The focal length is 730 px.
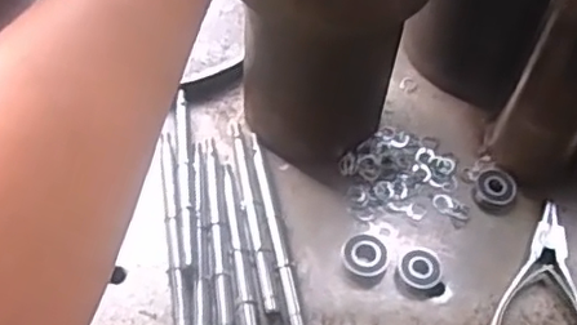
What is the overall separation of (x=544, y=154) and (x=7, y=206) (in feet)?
1.438

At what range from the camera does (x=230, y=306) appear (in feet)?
1.618

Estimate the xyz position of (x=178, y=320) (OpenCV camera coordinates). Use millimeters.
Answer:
(-73, 106, 491)

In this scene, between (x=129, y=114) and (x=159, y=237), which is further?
(x=159, y=237)

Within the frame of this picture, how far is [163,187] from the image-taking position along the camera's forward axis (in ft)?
1.767

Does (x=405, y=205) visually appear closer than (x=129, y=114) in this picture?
No

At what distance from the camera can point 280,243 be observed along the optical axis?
1.732 ft

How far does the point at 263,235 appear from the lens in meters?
0.526

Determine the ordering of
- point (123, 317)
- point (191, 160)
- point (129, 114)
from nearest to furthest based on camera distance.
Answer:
point (129, 114)
point (123, 317)
point (191, 160)

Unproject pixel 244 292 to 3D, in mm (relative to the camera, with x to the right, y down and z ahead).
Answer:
(-30, 88, 499)

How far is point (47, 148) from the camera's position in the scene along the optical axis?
0.801 ft

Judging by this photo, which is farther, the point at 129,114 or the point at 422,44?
the point at 422,44

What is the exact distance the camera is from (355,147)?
57.6cm

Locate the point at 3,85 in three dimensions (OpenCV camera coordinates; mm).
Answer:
(-100, -27, 257)

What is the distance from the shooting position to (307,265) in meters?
0.526

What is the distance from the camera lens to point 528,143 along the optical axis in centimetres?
55.6

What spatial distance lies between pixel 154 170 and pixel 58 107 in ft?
0.938

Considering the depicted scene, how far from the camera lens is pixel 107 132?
0.877 ft

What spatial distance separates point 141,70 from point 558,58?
31.1 centimetres

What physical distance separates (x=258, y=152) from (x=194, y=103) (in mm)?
74

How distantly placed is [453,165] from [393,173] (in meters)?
0.052

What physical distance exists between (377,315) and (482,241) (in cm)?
10.1

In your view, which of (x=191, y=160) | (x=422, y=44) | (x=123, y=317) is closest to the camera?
(x=123, y=317)
